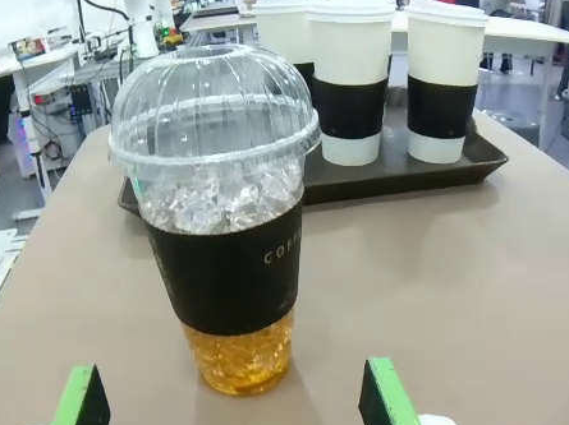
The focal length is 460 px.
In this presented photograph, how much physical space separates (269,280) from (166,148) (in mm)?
77

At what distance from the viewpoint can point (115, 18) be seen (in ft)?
7.255

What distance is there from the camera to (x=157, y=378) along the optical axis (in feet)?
0.847

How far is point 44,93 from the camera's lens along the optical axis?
2.237 m

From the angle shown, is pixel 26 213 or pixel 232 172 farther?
pixel 26 213

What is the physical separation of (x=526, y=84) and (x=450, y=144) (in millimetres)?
4467

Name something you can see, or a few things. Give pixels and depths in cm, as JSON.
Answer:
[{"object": "cup", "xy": [219, 218], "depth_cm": 18.1}]

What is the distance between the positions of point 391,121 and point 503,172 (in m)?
0.190

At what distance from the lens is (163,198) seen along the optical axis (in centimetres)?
17.7

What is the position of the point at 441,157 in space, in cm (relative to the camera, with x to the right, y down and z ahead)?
(16.9, -6.0, 47.8)

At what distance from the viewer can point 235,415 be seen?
0.765 ft

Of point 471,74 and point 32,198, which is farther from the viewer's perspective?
point 32,198

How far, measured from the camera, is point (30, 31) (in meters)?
1.857

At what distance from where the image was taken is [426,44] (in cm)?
41.7

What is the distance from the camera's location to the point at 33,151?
83.64 inches

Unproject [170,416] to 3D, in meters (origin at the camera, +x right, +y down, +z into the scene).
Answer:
(-0.063, 0.112, 0.233)

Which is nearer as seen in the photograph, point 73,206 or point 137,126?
point 137,126

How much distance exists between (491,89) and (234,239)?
440.5 centimetres
